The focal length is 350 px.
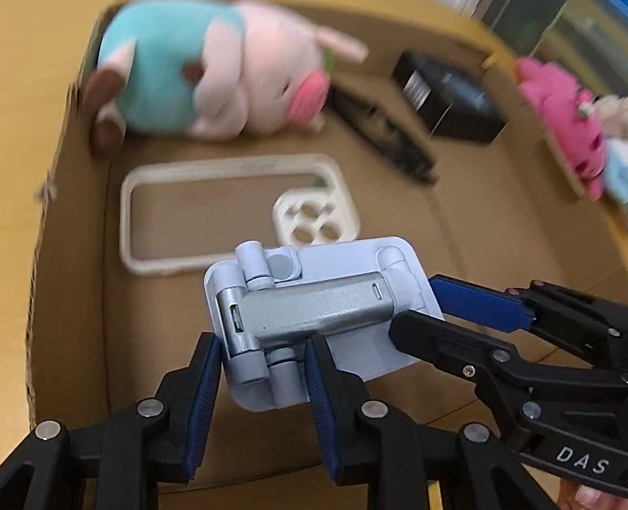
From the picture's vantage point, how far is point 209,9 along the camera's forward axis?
171mm

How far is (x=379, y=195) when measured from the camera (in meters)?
0.266

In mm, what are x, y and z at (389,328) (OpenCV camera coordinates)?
(32, 30, 141)

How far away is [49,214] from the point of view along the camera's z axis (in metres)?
0.112

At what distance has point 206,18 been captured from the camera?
168mm

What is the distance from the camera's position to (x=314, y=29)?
21.7 cm

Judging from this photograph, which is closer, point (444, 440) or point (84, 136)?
point (444, 440)

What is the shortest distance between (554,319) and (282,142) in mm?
222

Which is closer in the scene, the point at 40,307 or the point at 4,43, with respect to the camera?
the point at 40,307

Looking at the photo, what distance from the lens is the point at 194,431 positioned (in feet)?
0.235

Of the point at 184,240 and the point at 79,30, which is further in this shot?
the point at 79,30

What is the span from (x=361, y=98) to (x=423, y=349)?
258 mm

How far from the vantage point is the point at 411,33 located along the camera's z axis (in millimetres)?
320

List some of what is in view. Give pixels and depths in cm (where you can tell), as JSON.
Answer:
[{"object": "clear phone case", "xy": [227, 211]}, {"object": "light blue folding phone stand", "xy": [317, 311], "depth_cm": 12.4}, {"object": "plush pig", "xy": [205, 76], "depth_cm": 18.2}, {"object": "black box", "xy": [452, 98], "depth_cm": 30.0}, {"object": "shallow cardboard box", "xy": [70, 311]}]

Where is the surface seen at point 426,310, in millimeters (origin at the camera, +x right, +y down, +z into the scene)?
(51, 24, 148)

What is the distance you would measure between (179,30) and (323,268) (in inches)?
6.36

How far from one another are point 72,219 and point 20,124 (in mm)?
172

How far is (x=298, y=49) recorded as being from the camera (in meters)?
0.205
